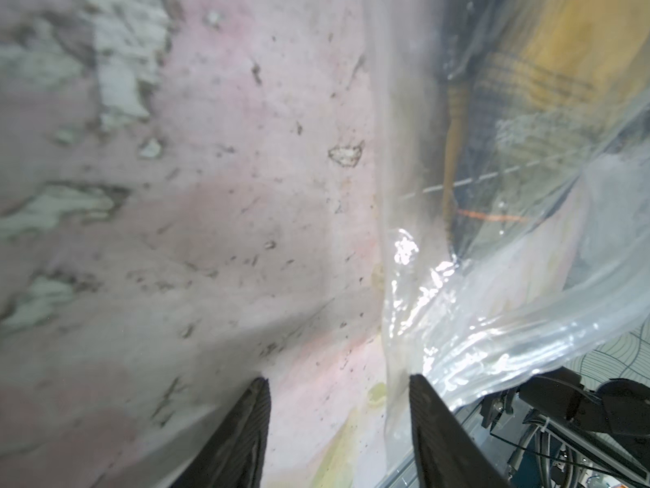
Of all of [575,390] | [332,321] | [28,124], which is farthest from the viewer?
[575,390]

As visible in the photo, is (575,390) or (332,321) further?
(575,390)

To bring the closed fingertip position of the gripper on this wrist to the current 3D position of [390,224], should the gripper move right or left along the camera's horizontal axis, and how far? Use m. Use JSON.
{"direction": "right", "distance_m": 0.022}

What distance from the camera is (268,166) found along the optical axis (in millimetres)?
76

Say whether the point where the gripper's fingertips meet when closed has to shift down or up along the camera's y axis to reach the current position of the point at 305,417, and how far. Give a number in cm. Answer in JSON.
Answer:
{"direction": "down", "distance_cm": 2.0}

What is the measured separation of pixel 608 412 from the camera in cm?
26.6

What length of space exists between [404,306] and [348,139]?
0.275ft

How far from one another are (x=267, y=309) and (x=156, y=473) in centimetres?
5.2

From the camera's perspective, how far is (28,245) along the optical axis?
0.177ft

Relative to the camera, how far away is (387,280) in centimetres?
12.3

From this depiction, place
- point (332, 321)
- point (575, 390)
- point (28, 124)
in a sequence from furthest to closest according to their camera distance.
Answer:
point (575, 390) > point (332, 321) > point (28, 124)

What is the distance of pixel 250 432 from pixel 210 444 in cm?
1.2

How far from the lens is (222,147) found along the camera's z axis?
0.224 ft

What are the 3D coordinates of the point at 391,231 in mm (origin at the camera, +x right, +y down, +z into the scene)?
(28, -5, 113)

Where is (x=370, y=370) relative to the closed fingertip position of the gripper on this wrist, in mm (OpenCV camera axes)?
(17, 11, 41)

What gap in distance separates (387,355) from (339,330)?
0.144 ft

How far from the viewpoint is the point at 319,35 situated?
7.3 centimetres

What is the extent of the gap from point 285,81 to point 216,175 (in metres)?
0.030

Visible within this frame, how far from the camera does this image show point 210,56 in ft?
0.201

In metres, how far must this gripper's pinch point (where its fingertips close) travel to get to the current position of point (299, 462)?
0.052

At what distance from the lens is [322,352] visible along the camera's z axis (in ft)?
0.366

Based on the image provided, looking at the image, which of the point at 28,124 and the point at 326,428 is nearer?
the point at 28,124

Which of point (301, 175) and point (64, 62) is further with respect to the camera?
point (301, 175)

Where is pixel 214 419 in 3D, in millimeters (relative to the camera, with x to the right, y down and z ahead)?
(-35, 52, 90)

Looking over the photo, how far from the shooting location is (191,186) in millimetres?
67

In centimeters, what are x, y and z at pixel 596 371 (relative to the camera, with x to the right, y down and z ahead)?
(56.6, 24.9, 54.3)

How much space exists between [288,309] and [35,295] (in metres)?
0.059
